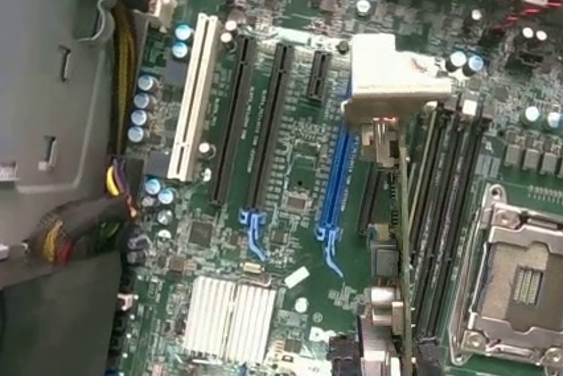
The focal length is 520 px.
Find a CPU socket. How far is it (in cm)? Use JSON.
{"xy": [530, 264], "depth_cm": 28.7}
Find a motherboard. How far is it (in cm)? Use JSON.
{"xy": [263, 245], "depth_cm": 28.4}
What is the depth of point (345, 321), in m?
0.29
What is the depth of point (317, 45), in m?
0.28
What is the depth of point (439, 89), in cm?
11.9
